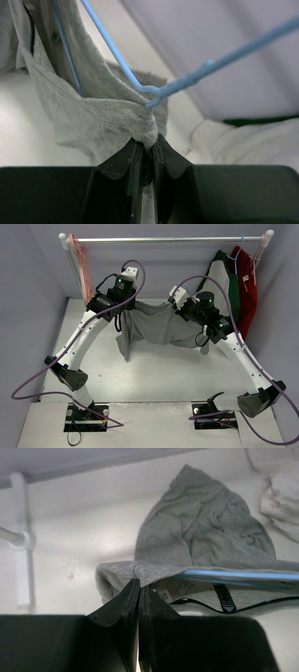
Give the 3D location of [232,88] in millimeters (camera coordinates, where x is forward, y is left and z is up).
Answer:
(546, -252, 67)

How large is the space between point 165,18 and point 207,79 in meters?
0.23

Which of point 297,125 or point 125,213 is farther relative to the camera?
point 297,125

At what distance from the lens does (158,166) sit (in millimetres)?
79

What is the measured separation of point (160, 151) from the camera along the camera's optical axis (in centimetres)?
9.9

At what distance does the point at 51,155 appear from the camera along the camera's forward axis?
398 mm

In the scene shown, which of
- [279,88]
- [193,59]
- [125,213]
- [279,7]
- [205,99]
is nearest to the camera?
[125,213]

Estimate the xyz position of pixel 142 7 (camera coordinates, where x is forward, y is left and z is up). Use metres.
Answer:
(0.593, 0.018, 0.338)

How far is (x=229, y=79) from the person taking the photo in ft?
1.75

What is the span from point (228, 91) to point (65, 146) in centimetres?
47.7

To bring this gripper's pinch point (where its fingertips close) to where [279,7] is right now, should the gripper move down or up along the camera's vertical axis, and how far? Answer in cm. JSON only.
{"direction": "up", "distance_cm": 23.2}

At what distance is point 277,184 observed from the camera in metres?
0.03

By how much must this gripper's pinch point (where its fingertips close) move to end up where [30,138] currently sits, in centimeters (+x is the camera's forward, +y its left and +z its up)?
(23.8, 25.0, -3.7)

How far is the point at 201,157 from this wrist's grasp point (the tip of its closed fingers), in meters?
0.44

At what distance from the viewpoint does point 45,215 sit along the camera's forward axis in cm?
2.8

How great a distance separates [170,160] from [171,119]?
1.613ft

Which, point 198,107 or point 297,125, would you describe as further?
point 198,107

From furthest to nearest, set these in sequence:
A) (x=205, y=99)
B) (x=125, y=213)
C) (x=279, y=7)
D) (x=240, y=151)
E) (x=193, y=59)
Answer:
1. (x=205, y=99)
2. (x=193, y=59)
3. (x=240, y=151)
4. (x=279, y=7)
5. (x=125, y=213)

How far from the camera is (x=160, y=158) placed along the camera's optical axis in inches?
3.51

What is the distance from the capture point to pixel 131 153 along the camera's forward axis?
0.10m

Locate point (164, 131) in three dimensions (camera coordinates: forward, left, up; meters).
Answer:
(0.531, -0.047, -0.058)

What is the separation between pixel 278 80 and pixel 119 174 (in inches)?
20.27

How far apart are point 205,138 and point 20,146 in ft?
1.65

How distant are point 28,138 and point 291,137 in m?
0.58

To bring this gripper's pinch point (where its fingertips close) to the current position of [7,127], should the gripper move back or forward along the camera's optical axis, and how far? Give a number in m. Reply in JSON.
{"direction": "forward", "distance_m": 0.225}

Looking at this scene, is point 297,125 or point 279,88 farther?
point 279,88

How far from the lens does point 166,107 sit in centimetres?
54.9
